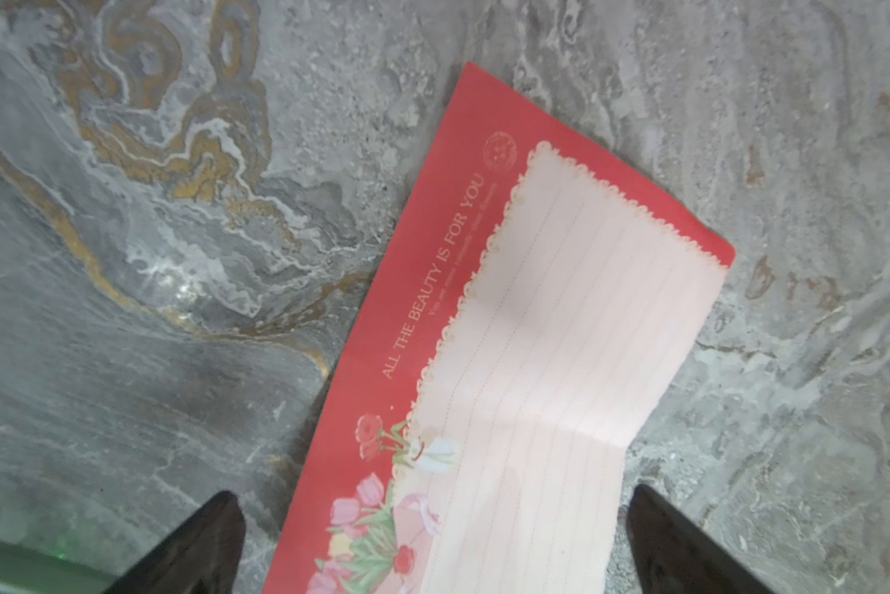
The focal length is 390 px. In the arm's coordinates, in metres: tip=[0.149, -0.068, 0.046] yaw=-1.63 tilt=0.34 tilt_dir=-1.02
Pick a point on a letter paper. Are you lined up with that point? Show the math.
Letter paper: pixel (527, 363)
Going straight down, the gripper lands at: (407, 422)
Gap right in the picture ≈ 0.043 m
Gap up in the picture ≈ 0.013 m
Picture right, in the arm's axes = (cos(yaw), sin(yaw)) = (cos(-1.63), sin(-1.63)) = (-0.059, -0.998)
Picture up, in the arm's axes = (-sin(yaw), cos(yaw)) = (0.998, -0.059)
Move = gap right * picture right + gap up * picture up = 0.043 * (-0.059, -0.998) + 0.013 * (0.998, -0.059) = (0.010, -0.044) m
New position = tip + move = (0.149, -0.068) + (0.010, -0.044) = (0.159, -0.112) m
Length of the move = sqrt(0.010^2 + (-0.044)^2) = 0.045 m
Lined up (within 0.02 m)? 0.045 >= 0.02, so no
